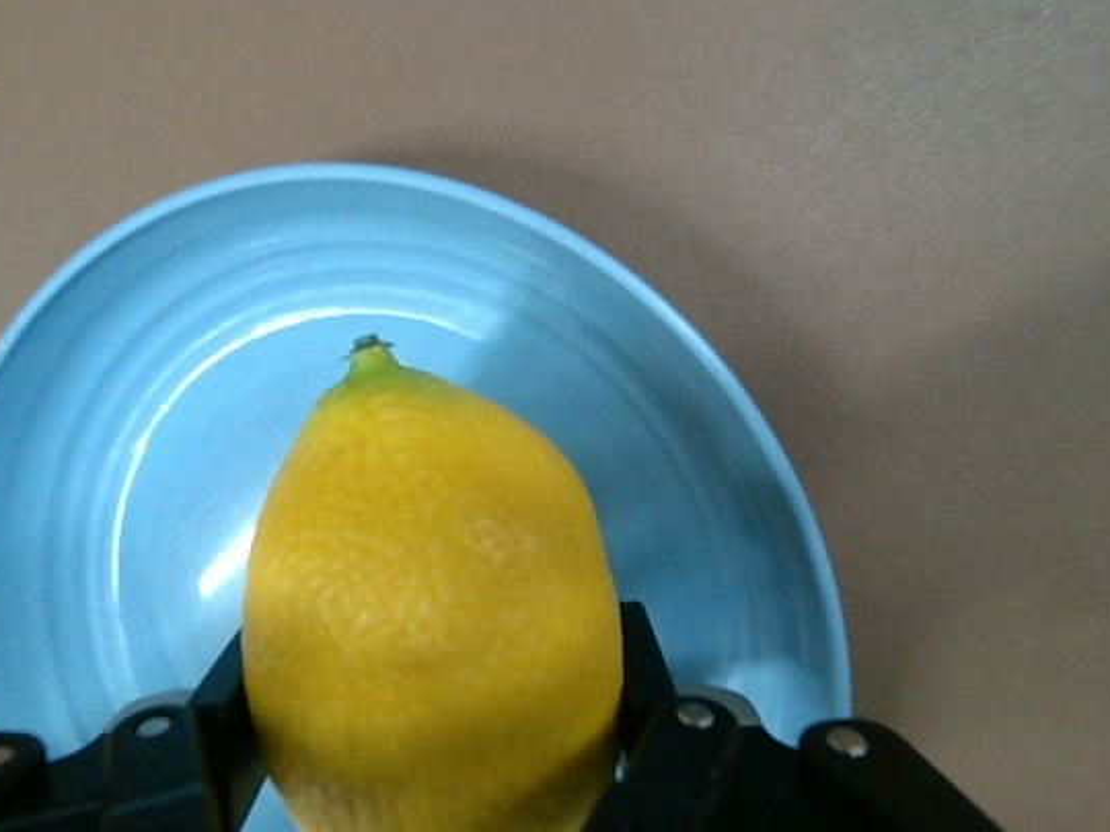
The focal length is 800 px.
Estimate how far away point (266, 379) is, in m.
0.17
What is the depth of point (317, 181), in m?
0.14
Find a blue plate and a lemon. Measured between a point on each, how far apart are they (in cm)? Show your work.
Blue plate: at (134, 411), depth ~ 17.6 cm
Lemon: at (430, 625), depth ~ 10.6 cm
Offset across the image ~ 7.5 cm
Depth offset = 17.6 - 10.6 = 7.0 cm
Total distance = sqrt(offset across the image**2 + depth offset**2) = sqrt(7.5**2 + 7.0**2) = 10.3 cm
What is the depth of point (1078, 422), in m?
0.15
